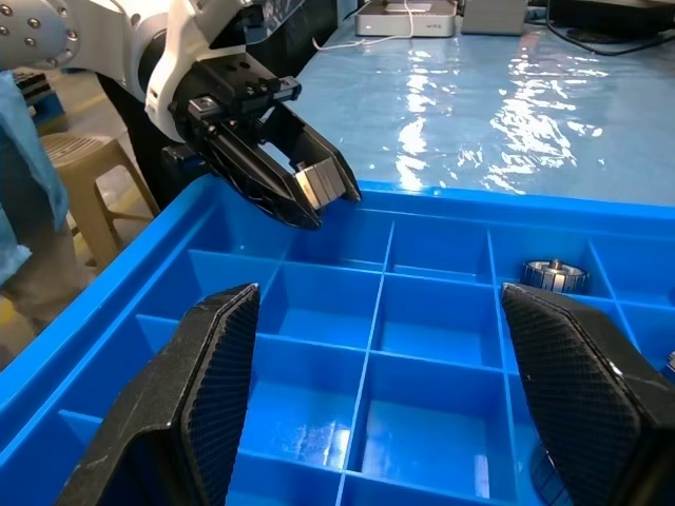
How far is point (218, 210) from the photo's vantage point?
0.838 ft

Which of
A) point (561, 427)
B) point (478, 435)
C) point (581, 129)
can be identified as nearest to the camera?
point (561, 427)

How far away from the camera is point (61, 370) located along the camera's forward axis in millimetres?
155

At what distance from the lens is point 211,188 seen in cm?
25.2

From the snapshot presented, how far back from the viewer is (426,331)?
216 mm

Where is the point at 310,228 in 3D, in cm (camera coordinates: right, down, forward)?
(-0.9, -1.2, 20.9)

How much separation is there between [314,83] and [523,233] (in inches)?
18.45

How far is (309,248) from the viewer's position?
0.855 ft

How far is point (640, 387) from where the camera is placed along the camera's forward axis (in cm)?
6.2

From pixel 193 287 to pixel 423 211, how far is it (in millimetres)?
134

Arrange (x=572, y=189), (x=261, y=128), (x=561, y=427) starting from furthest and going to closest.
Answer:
(x=572, y=189) → (x=261, y=128) → (x=561, y=427)

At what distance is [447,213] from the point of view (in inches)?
9.01

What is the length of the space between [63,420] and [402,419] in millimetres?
133

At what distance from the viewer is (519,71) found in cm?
62.5

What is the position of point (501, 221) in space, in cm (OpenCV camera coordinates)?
(9.3, -1.6, 22.3)

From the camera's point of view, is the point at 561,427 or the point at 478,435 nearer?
the point at 561,427

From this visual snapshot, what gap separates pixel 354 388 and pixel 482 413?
0.184 ft

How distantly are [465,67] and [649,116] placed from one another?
0.271 meters

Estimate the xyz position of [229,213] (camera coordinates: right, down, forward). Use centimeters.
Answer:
(-6.2, -2.4, 25.9)

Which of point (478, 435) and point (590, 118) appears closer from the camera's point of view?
point (478, 435)

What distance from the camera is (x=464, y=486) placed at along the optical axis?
0.528 ft

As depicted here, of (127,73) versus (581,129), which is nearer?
(127,73)

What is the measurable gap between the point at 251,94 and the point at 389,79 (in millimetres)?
457
